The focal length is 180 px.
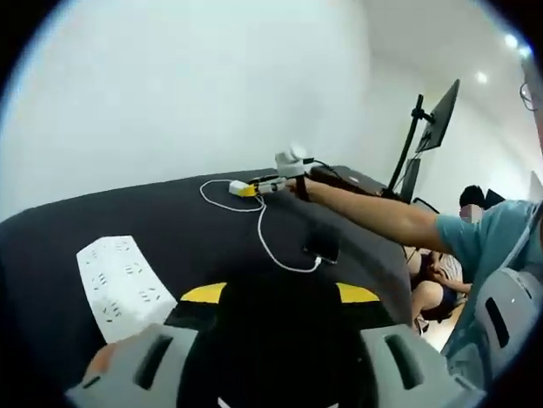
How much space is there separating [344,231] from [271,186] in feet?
0.811

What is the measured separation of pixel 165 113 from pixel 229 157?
0.993ft

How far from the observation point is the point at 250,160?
747mm

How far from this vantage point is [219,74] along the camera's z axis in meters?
0.422

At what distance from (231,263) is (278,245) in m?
0.113

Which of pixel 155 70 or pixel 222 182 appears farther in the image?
pixel 222 182

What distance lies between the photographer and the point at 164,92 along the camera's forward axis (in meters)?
0.330

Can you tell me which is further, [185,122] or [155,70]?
[185,122]

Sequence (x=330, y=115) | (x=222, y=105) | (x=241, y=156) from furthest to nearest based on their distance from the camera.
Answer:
(x=330, y=115) → (x=241, y=156) → (x=222, y=105)

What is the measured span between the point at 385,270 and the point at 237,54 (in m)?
0.729

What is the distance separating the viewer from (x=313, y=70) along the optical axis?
749 millimetres

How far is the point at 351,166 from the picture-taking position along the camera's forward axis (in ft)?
7.398

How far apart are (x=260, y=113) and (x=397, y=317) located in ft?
2.458

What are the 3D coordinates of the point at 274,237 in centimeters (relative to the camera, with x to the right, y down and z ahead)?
(0.6, 7.0, 38.0)

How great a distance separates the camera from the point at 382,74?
166.3 cm

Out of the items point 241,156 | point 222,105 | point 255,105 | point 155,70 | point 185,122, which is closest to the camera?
point 155,70

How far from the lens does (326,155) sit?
57.89 inches

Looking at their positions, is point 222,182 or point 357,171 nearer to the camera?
point 222,182

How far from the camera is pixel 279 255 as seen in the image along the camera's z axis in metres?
0.329

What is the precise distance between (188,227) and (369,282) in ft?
1.226

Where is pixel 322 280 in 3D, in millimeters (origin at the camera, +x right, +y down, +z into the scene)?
(88, 134, 295)

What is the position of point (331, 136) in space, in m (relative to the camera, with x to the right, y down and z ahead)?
(0.470, -0.529, 1.321)

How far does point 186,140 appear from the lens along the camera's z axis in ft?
1.520
